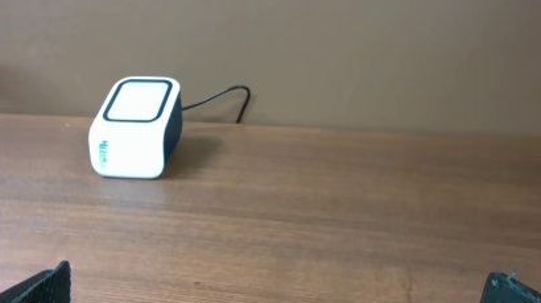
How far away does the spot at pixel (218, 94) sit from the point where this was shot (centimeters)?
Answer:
62.7
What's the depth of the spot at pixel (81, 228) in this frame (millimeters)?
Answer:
421
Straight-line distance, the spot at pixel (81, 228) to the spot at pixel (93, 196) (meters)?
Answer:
0.057
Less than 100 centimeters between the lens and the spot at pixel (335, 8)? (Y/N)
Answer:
Y
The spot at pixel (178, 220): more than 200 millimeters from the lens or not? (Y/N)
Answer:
Y
